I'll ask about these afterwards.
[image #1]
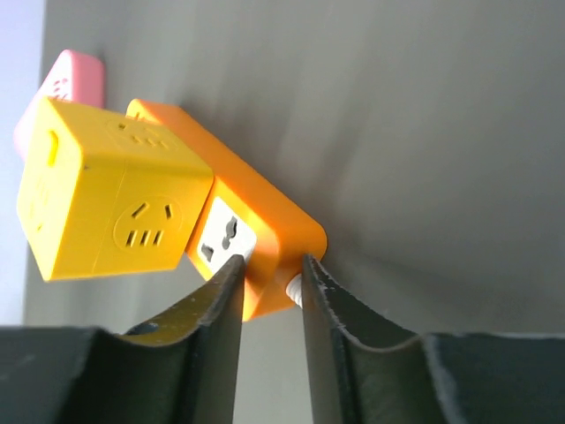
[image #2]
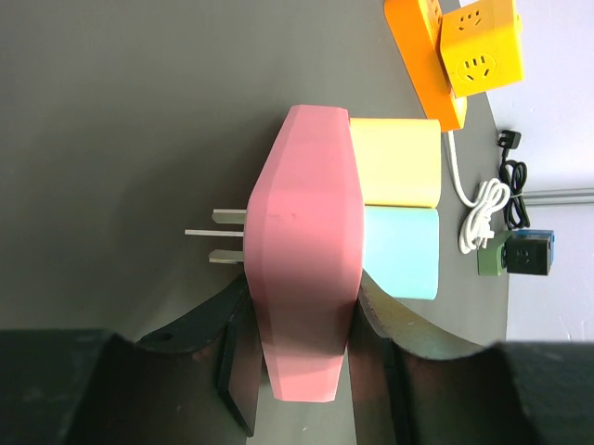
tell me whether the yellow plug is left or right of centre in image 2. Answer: right
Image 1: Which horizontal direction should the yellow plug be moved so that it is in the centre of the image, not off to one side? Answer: right
